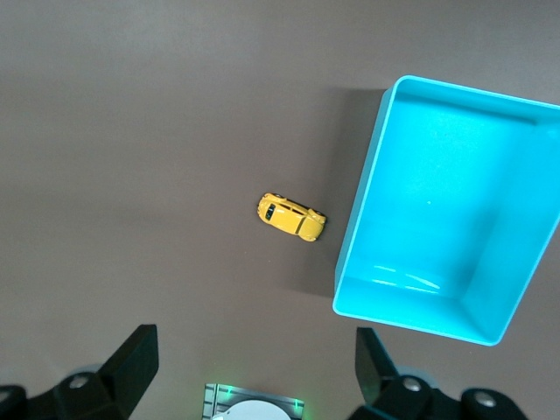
1. Is the bin at x=363, y=197 set back farther from the camera than the surface at x=115, y=376? (Y/N)
Y.
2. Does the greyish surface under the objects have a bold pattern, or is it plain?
The greyish surface is plain, with no bold pattern.
3. How far away does the car at x=290, y=218 sit from the point where this was shot (cm)? Tell me briefly.
Approximately 50.8 centimeters.
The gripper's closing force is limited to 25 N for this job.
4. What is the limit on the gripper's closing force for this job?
The closing force is limited to 25 N.
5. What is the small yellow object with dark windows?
A toy car
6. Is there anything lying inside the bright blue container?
No, the bright blue container is empty.
